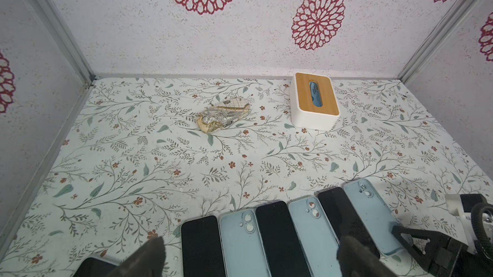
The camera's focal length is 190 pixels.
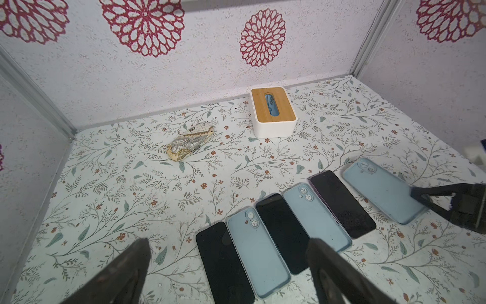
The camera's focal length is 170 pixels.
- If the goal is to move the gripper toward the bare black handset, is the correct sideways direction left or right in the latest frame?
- right
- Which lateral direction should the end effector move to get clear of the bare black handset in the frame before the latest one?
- left
